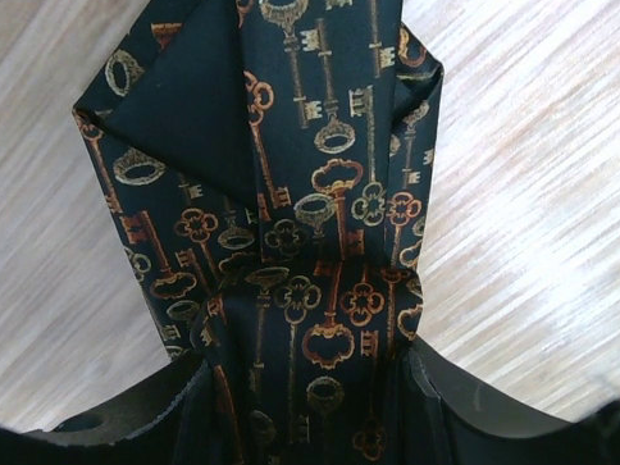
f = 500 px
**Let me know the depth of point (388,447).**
roughly 107 millimetres

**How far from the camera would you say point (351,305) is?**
roughly 107 millimetres

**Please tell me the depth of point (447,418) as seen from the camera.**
roughly 69 millimetres

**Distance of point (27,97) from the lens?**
roughly 111 millimetres

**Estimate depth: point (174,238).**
roughly 121 millimetres

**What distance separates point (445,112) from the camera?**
roughly 125 millimetres

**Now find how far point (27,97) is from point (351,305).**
roughly 83 millimetres

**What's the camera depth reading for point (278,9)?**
roughly 91 millimetres

